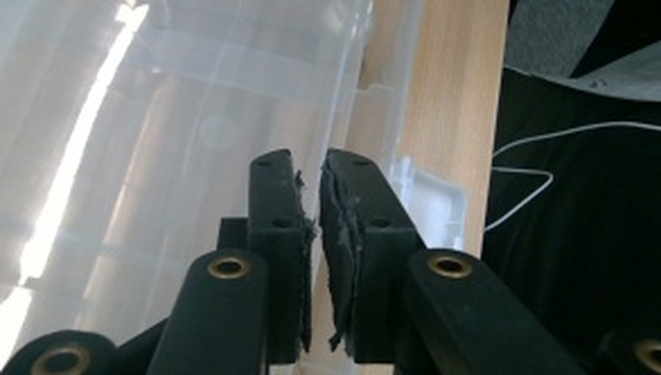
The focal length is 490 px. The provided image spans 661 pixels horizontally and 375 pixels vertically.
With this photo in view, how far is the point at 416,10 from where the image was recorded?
0.801ft

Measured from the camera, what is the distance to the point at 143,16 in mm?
331

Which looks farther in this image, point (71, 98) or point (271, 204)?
point (71, 98)

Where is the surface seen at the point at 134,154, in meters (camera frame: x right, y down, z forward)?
(-0.124, -0.021, 0.298)

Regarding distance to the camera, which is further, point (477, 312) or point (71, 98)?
point (71, 98)

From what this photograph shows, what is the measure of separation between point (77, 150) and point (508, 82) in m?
0.357

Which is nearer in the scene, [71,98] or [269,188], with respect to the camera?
[269,188]

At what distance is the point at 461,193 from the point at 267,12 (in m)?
0.193

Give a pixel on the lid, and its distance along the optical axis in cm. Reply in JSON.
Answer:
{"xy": [75, 154], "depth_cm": 29.3}

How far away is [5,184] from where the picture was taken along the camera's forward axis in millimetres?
282

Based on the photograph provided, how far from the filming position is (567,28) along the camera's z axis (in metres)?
1.210

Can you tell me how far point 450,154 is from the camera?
0.327 metres

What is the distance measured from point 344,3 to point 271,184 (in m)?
0.284

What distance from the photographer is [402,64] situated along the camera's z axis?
0.752 feet

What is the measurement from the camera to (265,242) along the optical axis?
0.083 m

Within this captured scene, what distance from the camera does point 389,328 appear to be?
0.086 metres

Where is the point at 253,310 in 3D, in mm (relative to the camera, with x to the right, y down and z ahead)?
(-10, 16, 64)

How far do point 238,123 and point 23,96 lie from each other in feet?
0.471
